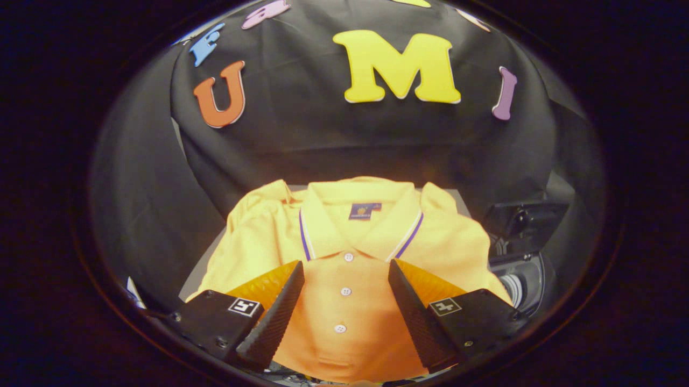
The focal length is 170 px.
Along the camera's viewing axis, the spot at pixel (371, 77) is 0.384 metres out.
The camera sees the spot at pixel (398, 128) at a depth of 0.498 metres.
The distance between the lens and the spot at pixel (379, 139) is 0.532 metres.
